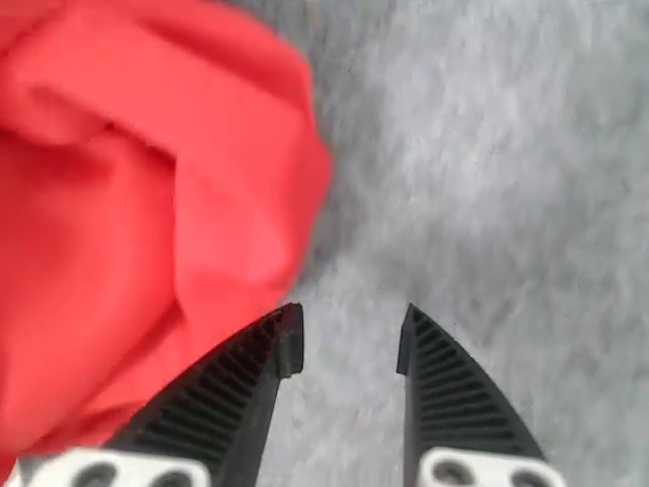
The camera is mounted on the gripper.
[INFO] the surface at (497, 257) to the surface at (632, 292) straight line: 5.5cm.
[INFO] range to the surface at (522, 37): 14.0cm.
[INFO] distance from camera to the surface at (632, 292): 17.2cm.
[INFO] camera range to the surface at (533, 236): 16.3cm.
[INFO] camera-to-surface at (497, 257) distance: 16.5cm.
